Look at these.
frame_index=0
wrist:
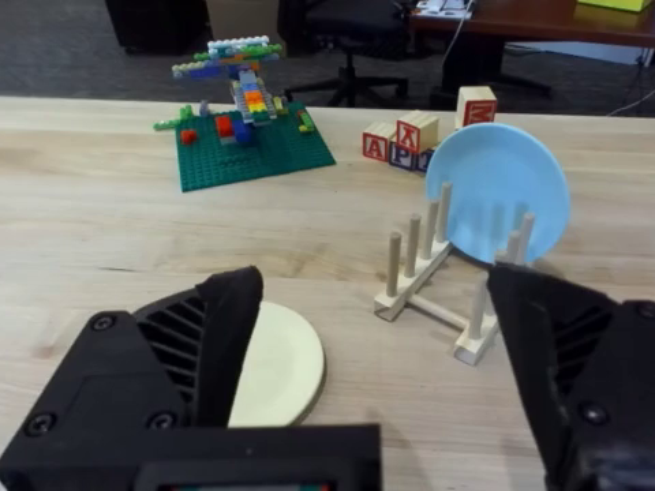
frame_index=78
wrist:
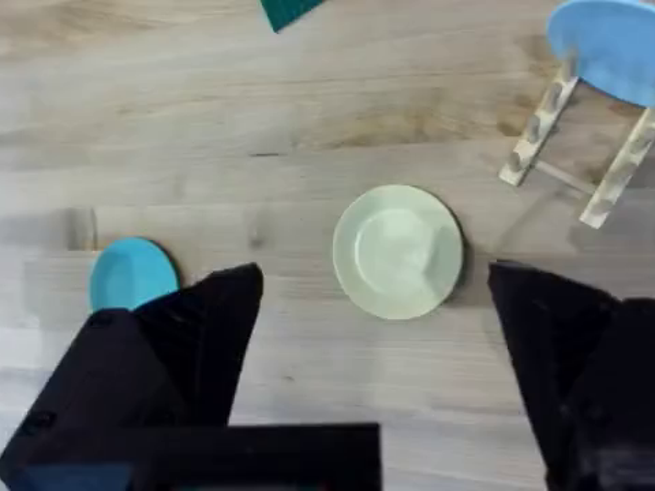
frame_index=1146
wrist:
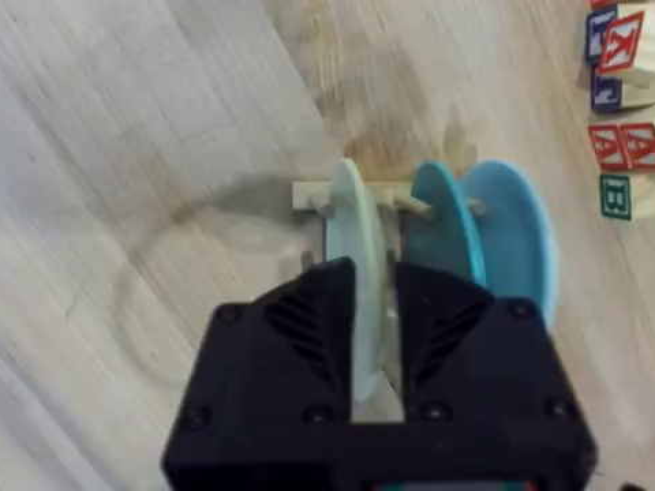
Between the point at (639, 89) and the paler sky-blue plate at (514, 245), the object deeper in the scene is the point at (639, 89).
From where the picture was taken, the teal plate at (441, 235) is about 23.4 cm away.
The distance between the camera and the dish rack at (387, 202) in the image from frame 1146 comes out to 29.1 cm.
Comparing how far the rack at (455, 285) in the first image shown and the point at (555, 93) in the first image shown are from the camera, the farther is the point at (555, 93) in the first image shown.
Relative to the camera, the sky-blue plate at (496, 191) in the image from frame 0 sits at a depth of 36.8 cm.
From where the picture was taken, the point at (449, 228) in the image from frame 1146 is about 22.5 cm away.
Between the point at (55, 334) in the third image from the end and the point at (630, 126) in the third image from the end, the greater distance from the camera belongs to the point at (630, 126) in the third image from the end.
